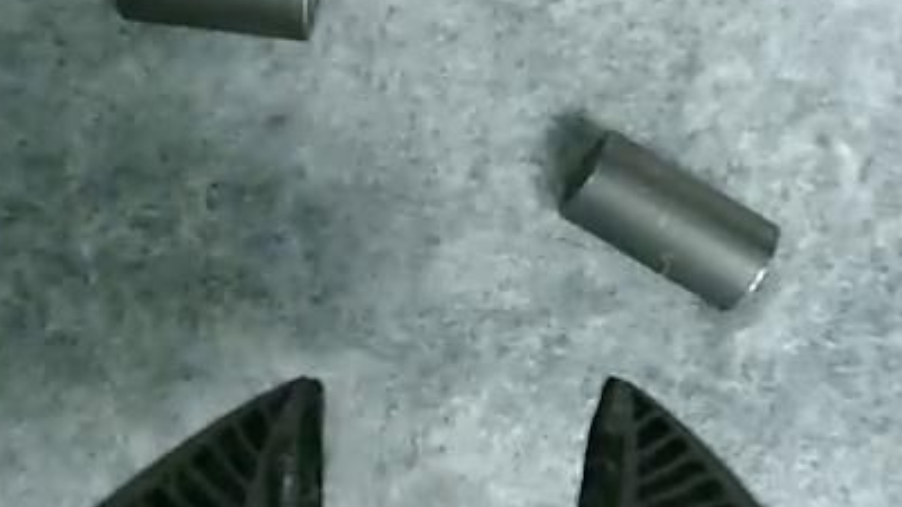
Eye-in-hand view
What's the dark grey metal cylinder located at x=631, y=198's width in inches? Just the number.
0.7
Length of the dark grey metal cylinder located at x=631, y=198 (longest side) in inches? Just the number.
1.4
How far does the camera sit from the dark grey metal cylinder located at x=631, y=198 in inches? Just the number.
6.7
